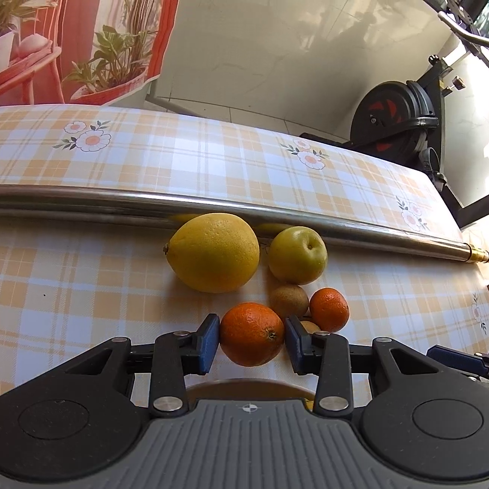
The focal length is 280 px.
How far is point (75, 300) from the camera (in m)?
0.168
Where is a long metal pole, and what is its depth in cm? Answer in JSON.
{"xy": [87, 204], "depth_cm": 18.4}
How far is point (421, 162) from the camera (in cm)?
68.7
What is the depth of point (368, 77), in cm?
113.9
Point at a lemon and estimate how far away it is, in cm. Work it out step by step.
Location: (213, 253)
Opposite edges: (179, 278), (251, 228)
Span in the image = √((251 − 179)² + (278 − 228)²) = 88 px
Physical span ≈ 5.8 cm
Distance = focal length × physical span ÷ span in the image = 280 × 5.8 ÷ 88 = 18.5 cm
